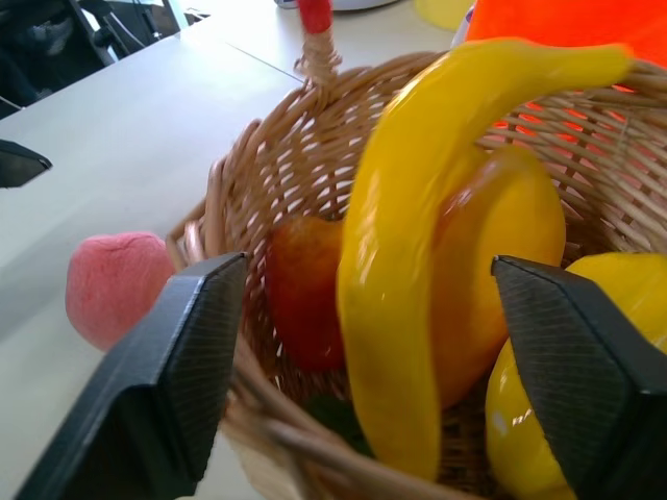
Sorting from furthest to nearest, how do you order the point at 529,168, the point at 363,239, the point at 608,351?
the point at 529,168
the point at 363,239
the point at 608,351

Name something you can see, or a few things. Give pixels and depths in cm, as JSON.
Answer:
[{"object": "yellow banana", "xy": [401, 282], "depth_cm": 11.3}]

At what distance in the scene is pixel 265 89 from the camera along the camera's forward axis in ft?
1.404

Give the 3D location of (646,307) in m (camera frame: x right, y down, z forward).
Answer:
(0.099, 0.018, 0.126)

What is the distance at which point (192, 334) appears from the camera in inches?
2.62

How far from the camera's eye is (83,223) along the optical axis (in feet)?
1.087

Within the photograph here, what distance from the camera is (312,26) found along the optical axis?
163 mm

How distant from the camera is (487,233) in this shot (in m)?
0.156

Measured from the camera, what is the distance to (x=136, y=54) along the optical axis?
573mm

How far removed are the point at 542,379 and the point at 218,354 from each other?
0.064 meters

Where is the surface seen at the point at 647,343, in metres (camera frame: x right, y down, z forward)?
(0.050, 0.015, 0.064)

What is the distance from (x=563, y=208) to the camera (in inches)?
7.83

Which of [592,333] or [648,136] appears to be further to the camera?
[648,136]

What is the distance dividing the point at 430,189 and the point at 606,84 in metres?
0.093

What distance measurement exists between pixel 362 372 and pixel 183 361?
6.9 cm

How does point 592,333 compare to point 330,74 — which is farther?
point 330,74

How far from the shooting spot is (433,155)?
0.122m

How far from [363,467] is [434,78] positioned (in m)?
0.113
